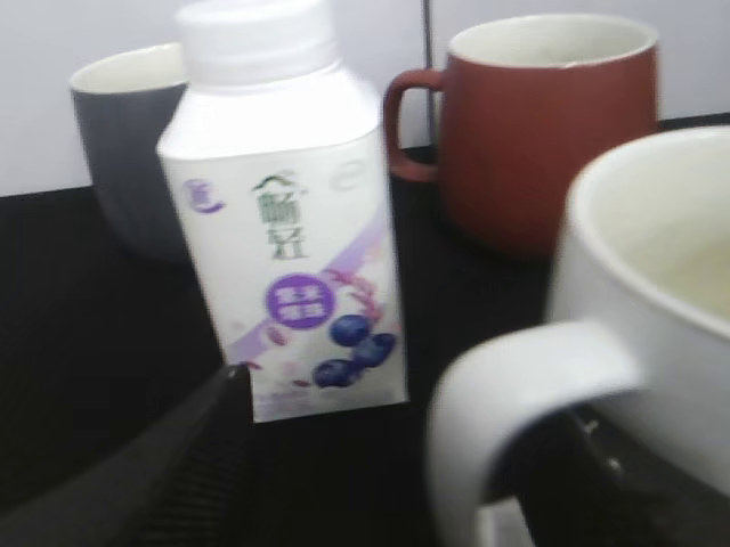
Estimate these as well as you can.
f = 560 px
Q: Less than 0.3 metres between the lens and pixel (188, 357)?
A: Yes.
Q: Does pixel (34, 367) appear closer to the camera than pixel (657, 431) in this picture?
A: No.
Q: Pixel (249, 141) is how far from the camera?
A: The depth of pixel (249, 141) is 0.130 metres.
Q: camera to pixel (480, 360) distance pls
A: In camera coordinates, pixel (480, 360) has a depth of 0.097 metres.
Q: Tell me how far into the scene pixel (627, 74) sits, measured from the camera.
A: Measured from the camera, pixel (627, 74) is 0.197 metres away.
